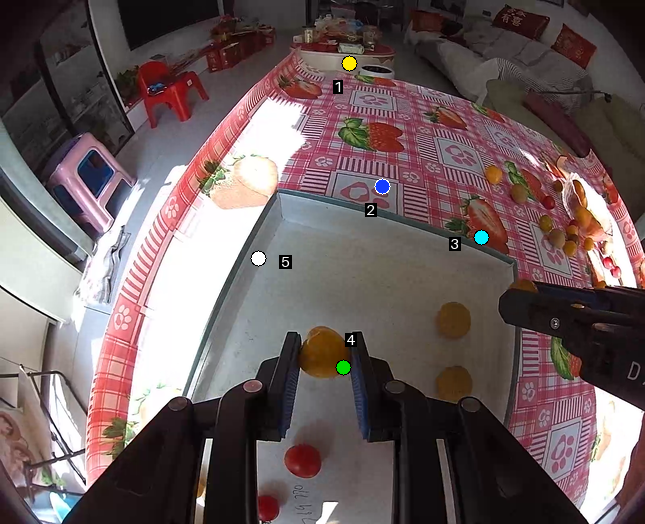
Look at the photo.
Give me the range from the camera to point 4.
110 mm
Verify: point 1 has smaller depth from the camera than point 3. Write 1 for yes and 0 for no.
0
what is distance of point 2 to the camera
237 mm
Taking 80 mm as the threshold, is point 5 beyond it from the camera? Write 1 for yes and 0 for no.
1
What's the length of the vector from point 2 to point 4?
191 mm
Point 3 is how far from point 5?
212 mm
